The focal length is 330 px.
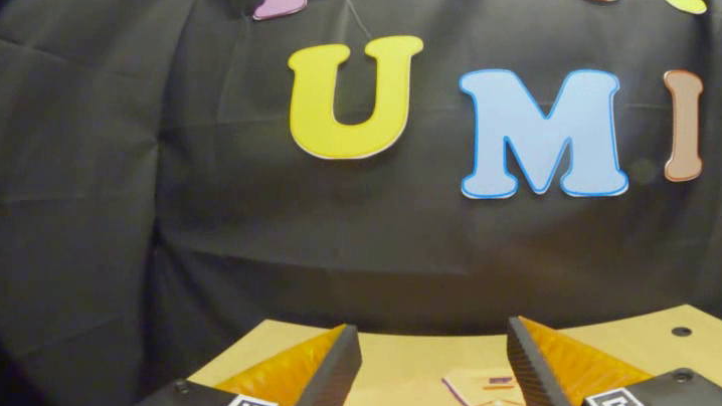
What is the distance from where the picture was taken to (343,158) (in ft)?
2.461

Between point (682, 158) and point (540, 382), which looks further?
point (682, 158)

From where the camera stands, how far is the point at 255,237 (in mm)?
810

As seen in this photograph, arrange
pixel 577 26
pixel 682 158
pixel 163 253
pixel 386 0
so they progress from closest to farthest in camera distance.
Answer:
pixel 682 158
pixel 577 26
pixel 386 0
pixel 163 253

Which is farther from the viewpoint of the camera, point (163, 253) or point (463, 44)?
point (163, 253)

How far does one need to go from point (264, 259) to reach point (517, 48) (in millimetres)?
870

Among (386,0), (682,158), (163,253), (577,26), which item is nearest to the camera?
(682,158)

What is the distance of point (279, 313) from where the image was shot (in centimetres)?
80.9

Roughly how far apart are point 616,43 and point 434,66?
19.45 inches

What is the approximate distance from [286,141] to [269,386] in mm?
754

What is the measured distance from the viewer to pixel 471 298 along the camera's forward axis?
0.669 meters

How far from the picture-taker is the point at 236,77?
2.815 ft

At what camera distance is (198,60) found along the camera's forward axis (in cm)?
90.4

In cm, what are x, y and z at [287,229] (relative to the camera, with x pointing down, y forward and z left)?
(7.5, 78.4, 18.5)

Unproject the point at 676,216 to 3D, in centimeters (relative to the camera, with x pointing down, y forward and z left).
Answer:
(5.7, 51.0, -76.7)

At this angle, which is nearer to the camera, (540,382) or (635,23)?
(540,382)

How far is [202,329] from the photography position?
0.886m

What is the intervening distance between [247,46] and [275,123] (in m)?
0.340

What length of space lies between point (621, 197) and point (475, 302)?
44.5cm

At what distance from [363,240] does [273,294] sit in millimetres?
313

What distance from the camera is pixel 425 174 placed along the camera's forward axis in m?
0.693

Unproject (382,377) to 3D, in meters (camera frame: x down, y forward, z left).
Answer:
(0.380, 0.536, -0.022)

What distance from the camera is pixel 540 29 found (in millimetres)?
597
